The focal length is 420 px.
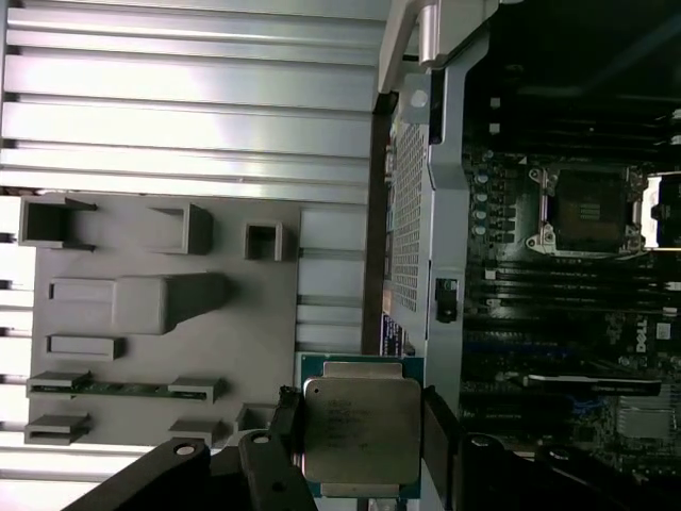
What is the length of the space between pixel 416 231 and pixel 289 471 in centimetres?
15.2

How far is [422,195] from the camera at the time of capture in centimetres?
20.9

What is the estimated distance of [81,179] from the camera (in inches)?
13.87

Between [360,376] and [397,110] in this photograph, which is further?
[397,110]

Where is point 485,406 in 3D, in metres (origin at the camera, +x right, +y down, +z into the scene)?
(0.119, 0.115, 0.339)

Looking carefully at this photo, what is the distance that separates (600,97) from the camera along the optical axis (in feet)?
1.120

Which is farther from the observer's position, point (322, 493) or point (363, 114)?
point (363, 114)

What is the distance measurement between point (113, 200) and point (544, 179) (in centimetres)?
35.4

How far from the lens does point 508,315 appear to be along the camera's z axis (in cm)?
34.1

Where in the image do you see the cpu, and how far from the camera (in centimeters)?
(361,430), 15.0 centimeters

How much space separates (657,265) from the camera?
34.4 centimetres

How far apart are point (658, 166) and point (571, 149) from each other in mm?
75

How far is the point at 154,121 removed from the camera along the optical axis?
0.353 m

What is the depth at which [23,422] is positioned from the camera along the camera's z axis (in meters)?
0.352

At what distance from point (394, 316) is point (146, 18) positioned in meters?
0.323

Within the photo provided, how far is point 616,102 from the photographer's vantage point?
343 millimetres

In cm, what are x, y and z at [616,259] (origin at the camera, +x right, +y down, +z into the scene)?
(22.8, -0.4, 34.3)

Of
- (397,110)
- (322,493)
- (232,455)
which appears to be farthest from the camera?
(397,110)
